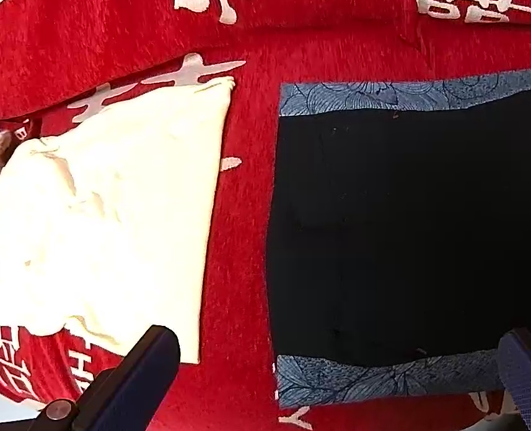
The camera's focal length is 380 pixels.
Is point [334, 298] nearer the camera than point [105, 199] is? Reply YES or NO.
YES
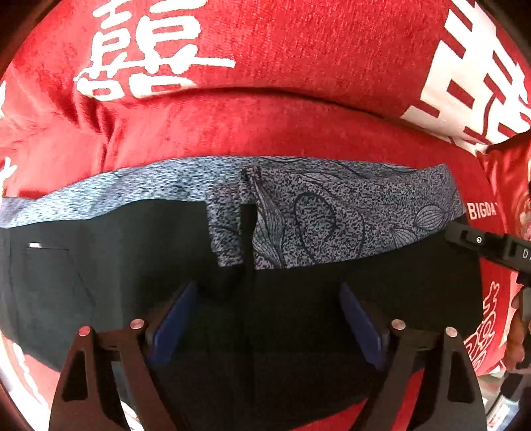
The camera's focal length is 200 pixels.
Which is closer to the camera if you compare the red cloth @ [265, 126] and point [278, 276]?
point [278, 276]
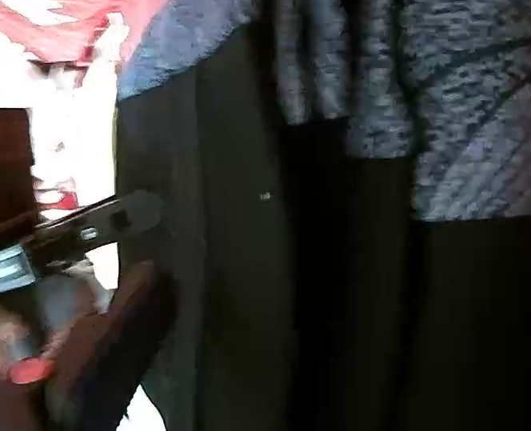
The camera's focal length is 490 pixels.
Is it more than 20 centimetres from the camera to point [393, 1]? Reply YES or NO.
NO
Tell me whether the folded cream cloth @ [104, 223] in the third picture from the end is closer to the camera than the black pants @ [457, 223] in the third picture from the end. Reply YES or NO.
NO
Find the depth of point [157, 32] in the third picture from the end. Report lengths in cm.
approx. 51 centimetres
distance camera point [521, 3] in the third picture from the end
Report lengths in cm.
approx. 38 centimetres
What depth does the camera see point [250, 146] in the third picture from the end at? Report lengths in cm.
approx. 43 centimetres
